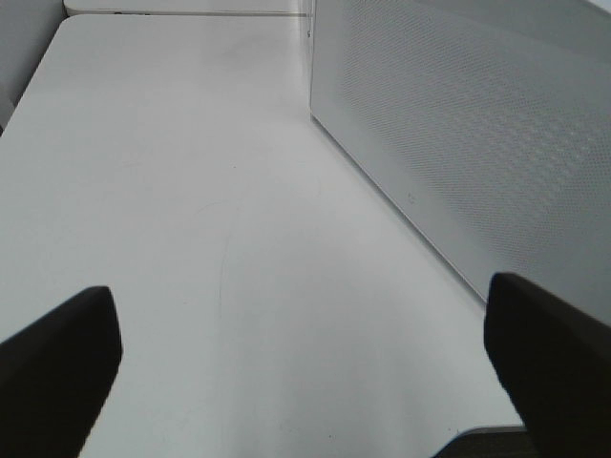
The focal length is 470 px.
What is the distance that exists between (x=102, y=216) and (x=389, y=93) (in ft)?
0.920

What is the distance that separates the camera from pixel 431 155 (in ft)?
1.230

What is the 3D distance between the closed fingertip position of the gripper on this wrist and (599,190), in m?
0.212

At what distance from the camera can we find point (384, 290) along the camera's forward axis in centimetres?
39.0

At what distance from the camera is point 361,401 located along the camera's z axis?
329 mm

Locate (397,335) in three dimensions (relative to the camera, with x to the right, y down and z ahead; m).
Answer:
(0.072, 0.098, 0.363)

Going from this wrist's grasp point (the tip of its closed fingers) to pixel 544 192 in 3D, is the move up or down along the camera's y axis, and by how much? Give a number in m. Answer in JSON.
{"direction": "up", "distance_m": 0.041}

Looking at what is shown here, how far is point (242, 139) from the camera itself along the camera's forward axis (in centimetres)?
51.5

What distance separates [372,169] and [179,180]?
19.3 cm

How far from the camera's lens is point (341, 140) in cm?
50.0

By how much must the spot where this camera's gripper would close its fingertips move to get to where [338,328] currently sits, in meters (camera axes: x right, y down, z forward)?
(0.027, 0.062, 0.244)

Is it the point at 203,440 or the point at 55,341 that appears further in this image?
the point at 203,440

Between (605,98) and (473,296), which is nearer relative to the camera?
(605,98)

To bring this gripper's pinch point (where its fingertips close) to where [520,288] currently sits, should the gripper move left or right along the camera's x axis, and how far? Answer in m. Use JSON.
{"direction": "right", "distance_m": 0.049}

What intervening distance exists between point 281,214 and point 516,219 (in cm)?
20.7

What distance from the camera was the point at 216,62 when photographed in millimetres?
616

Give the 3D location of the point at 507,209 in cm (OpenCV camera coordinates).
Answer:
(13.8, 0.1, 32.1)

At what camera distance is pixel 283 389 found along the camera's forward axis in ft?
1.093

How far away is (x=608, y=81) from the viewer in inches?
9.08

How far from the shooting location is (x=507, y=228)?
1.074 feet

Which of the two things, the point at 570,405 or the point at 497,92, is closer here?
the point at 570,405

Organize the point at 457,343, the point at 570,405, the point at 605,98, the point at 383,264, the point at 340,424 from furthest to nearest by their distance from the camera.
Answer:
the point at 383,264 → the point at 457,343 → the point at 340,424 → the point at 605,98 → the point at 570,405

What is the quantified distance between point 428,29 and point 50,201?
0.367m

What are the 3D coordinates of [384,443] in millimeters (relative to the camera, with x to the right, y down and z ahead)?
(53, 154, 312)

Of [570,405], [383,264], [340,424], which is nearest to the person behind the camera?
[570,405]

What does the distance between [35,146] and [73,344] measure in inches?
18.72

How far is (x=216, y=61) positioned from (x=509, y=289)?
57.3 cm
